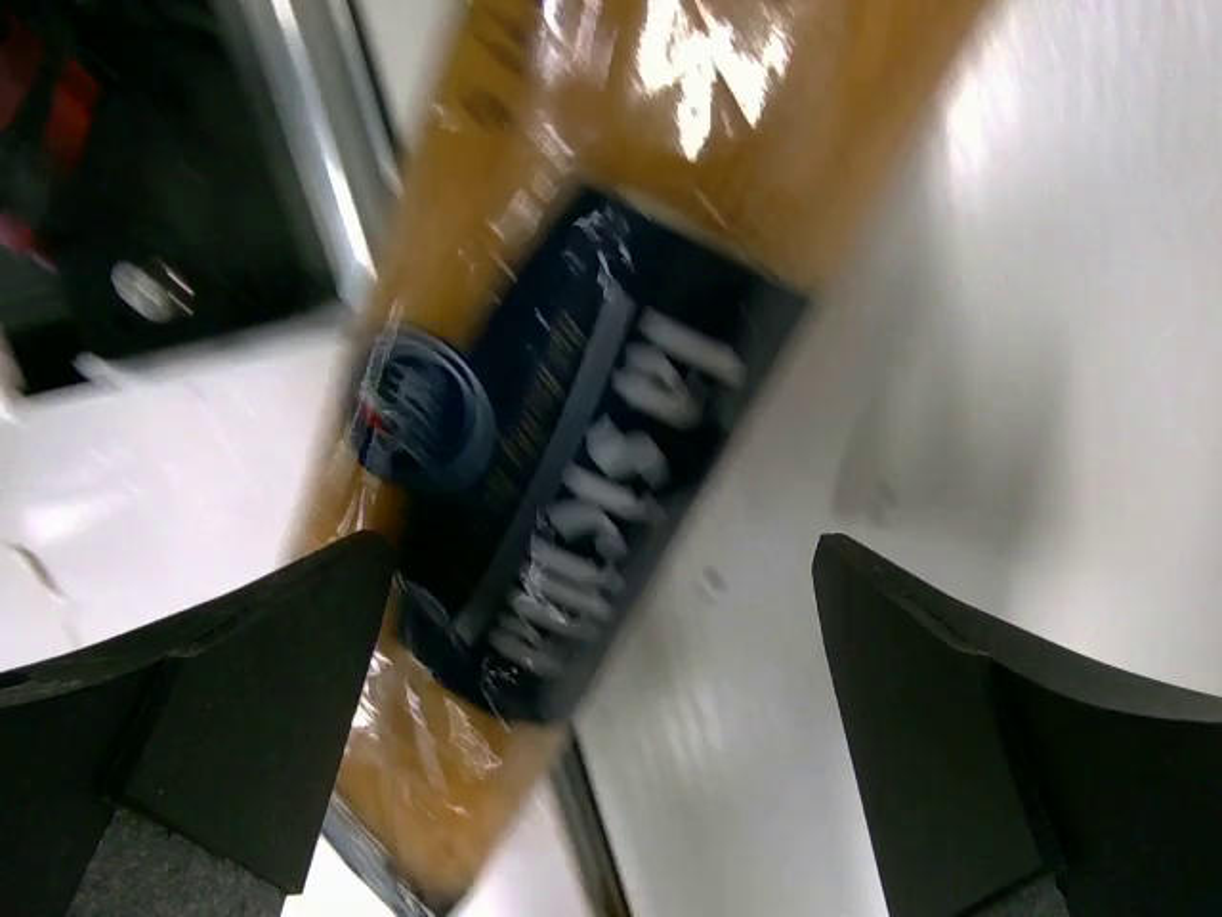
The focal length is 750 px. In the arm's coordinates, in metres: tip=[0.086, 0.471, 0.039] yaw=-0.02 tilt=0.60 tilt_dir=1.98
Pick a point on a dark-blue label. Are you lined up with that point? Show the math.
Dark-blue label: pixel (613, 371)
Where the gripper would land if it went straight down: (598, 549)
Gap right in the picture ≈ 0.009 m
Gap up in the picture ≈ 0.040 m
Picture right, in the arm's axes = (cos(yaw), sin(yaw)) = (cos(-0.02), sin(-0.02)) = (1.000, -0.020)
Picture up, in the arm's axes = (-sin(yaw), cos(yaw)) = (0.020, 1.000)
Move = gap right × picture right + gap up × picture up = 0.009 × (1.000, -0.020) + 0.040 × (0.020, 1.000) = (0.010, 0.040) m
Target = tip + move = (0.086, 0.471) + (0.010, 0.040) = (0.096, 0.511) m
Distance to move = √(0.010² + 0.040²) = 0.041 m
Lined up (within 0.02 m)? 0.041 ≥ 0.02, so no
